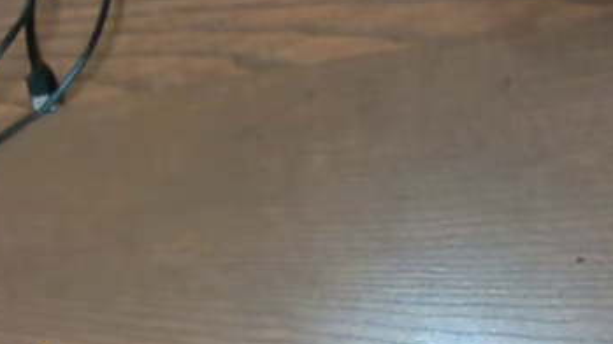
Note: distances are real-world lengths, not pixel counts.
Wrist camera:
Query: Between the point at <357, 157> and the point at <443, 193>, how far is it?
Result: Roughly 50 mm.
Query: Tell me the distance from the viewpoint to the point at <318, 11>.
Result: Roughly 316 mm.
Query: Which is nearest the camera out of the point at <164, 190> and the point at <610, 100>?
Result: The point at <610, 100>.
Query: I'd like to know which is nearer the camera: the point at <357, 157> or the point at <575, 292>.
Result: The point at <575, 292>.
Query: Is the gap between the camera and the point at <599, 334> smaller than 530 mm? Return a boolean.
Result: True
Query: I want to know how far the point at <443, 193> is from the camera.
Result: Roughly 285 mm.
